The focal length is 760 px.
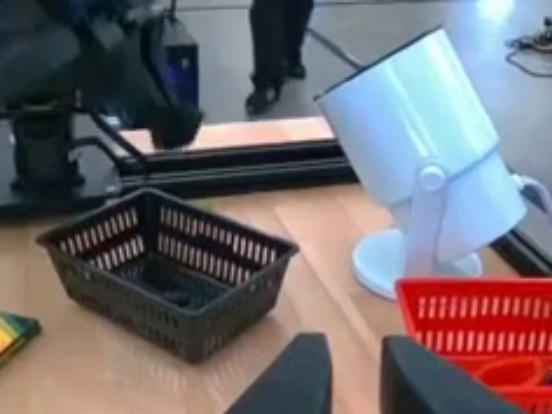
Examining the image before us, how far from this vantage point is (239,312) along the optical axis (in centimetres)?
50.3

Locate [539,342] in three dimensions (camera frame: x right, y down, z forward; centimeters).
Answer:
(17.8, 9.2, 50.5)

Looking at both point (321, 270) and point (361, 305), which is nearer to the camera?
point (361, 305)

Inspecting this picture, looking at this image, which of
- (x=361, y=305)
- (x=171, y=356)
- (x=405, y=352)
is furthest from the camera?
(x=361, y=305)

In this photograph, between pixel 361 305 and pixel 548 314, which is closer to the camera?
pixel 548 314

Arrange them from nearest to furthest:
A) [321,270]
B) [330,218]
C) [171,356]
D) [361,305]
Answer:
[171,356] < [361,305] < [321,270] < [330,218]

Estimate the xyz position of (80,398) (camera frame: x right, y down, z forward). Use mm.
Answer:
(-120, 119, 466)

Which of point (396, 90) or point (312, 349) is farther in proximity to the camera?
point (396, 90)

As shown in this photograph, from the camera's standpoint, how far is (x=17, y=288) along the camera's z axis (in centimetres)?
57.7

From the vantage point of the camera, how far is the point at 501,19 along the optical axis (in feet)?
16.045

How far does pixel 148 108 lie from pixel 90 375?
0.578ft

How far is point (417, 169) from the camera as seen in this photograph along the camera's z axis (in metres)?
0.519

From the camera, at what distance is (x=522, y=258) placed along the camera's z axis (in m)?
0.603

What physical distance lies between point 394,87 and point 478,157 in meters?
0.076

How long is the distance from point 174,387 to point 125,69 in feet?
0.664

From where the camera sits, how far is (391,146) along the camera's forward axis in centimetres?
52.3

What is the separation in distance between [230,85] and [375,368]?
313.3 centimetres

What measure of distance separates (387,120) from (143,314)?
0.208 m

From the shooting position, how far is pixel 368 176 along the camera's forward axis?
54.9 cm

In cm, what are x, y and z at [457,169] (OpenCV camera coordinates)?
(12.3, -2.5, 51.5)

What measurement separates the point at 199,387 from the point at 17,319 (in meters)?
0.141

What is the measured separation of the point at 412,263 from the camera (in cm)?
55.2

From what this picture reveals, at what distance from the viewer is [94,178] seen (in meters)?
0.701
